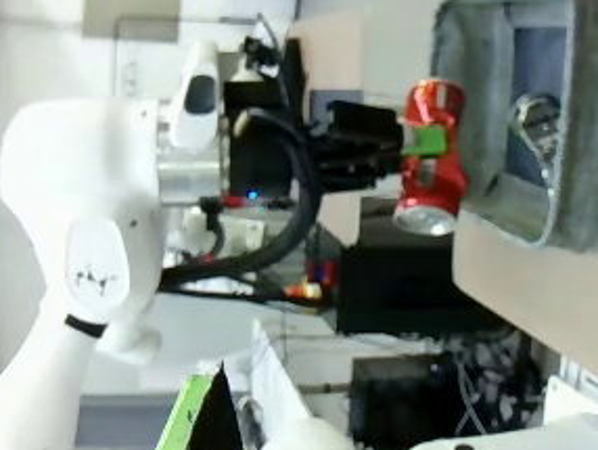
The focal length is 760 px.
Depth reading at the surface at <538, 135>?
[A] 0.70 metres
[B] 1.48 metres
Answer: A
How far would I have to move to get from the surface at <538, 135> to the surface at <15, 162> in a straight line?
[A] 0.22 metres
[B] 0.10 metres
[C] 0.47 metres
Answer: C
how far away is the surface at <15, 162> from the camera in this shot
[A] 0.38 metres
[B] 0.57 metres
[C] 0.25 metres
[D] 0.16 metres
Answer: B
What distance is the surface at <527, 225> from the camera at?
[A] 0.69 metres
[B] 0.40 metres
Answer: A
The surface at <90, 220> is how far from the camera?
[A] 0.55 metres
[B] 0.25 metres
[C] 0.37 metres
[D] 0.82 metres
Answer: A
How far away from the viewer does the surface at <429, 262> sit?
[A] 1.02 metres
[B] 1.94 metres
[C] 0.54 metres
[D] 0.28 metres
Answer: B
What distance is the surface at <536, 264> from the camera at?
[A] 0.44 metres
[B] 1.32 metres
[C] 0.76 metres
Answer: C
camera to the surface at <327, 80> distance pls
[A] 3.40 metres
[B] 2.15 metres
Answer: B
